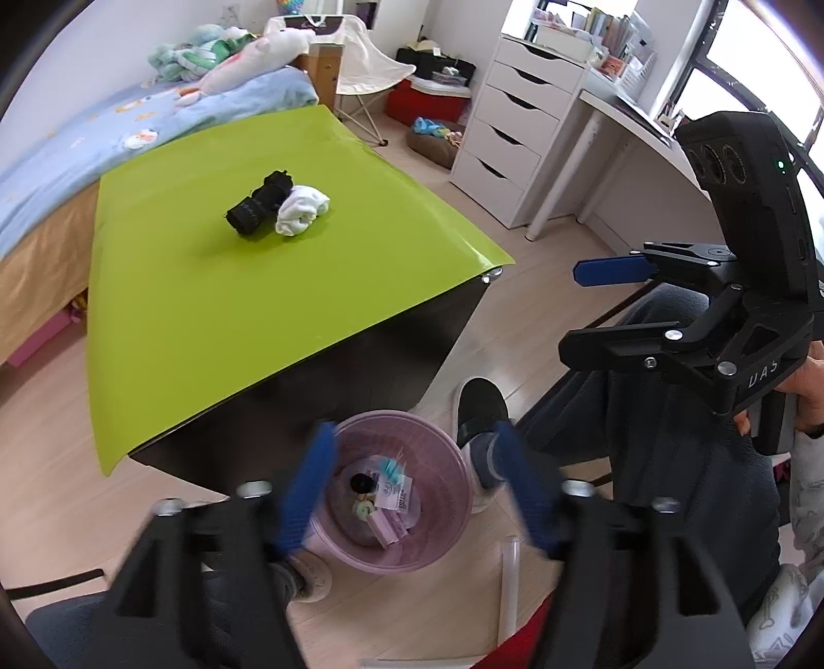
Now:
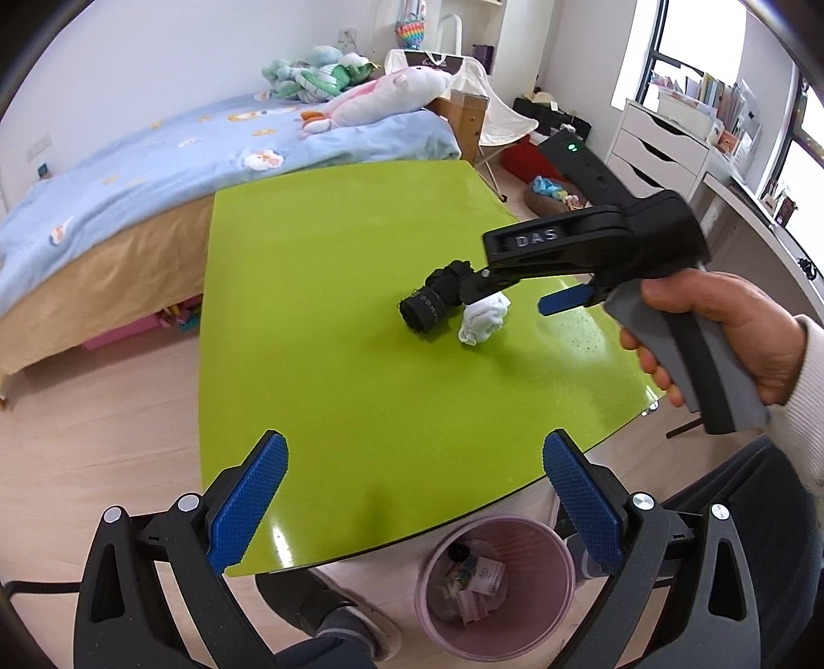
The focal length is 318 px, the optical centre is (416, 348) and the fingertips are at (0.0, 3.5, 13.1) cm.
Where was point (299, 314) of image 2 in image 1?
[155, 246]
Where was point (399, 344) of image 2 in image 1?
[232, 248]
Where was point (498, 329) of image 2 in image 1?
[312, 218]
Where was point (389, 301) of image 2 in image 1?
[226, 220]
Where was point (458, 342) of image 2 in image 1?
[278, 236]
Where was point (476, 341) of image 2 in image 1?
[293, 231]
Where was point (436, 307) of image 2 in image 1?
[255, 211]
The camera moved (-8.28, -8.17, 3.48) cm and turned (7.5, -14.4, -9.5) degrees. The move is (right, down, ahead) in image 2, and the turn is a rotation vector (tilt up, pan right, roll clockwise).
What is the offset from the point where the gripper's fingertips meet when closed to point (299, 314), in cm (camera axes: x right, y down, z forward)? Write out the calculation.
Match in image 1: (155, 246)
Lens distortion: too large to triangulate
Depth by eye: about 29.1 cm
Right of the camera: about -11.2 cm
Down from the camera: about -3.3 cm
From the fingertips = (right, down, depth) - fingertips = (-11.2, -3.3, 29.1) - (0.0, 3.5, 13.1) = (-11.2, -6.8, 16.0) cm
Between the fingers? no
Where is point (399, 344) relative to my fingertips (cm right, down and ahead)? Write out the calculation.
Match in image 1: (232, 248)
Lens distortion: too large to triangulate
Depth by eye: about 28.3 cm
Right of the camera = (x - centre x) * depth / focal length = (399 - 416) * 28.3 / 318 = -1.5 cm
Down from the camera = (y - centre y) * depth / focal length = (344 - 348) * 28.3 / 318 = -0.4 cm
From the fingertips = (right, down, depth) - fingertips = (-1.5, -0.4, 28.3) - (0.0, 3.5, 13.1) = (-1.5, -3.9, 15.2) cm
Between the fingers? no
